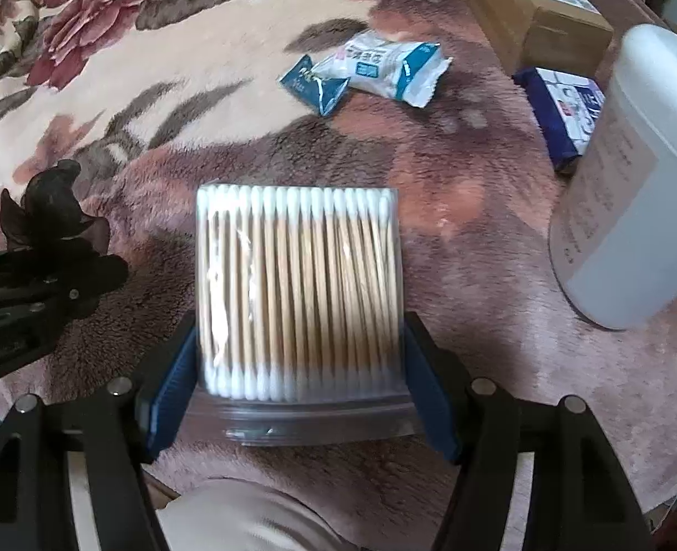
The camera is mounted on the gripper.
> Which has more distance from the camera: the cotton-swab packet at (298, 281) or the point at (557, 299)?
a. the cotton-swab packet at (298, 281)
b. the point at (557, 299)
b. the point at (557, 299)
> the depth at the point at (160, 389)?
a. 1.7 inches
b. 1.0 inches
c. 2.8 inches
c. 2.8 inches
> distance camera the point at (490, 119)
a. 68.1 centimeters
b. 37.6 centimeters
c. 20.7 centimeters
c. 20.7 centimeters
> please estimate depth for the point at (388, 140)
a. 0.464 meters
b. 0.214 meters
b. 0.214 meters
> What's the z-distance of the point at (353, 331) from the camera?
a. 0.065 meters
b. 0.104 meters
b. 0.104 meters
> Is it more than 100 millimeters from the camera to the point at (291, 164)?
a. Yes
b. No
a. Yes
